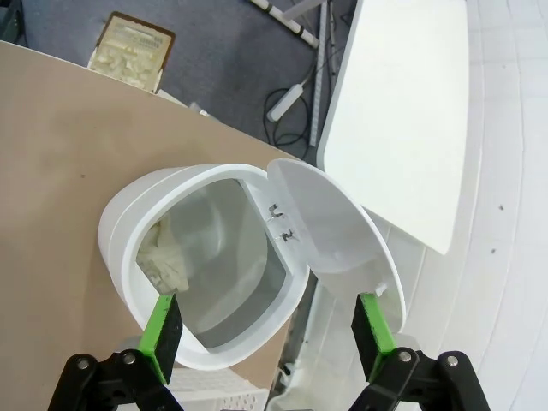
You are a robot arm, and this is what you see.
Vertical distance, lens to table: 30.5 cm
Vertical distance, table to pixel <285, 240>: 12.8 cm
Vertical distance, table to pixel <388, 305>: 23.3 cm
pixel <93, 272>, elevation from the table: 0.0 cm
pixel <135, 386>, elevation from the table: 22.6 cm
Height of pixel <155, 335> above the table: 20.5 cm
